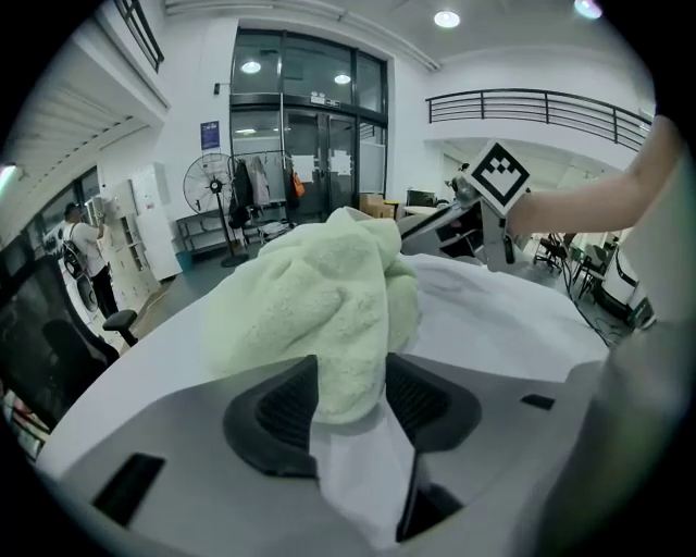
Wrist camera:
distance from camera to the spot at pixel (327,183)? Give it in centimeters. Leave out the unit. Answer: 319.1
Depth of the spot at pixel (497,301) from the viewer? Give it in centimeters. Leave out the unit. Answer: 19.7
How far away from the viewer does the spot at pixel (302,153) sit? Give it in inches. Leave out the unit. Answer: 104.8
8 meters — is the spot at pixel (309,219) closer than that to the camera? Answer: Yep.
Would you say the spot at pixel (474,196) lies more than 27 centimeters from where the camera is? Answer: Nope.
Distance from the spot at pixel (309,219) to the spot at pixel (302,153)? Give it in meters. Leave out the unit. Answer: 1.325
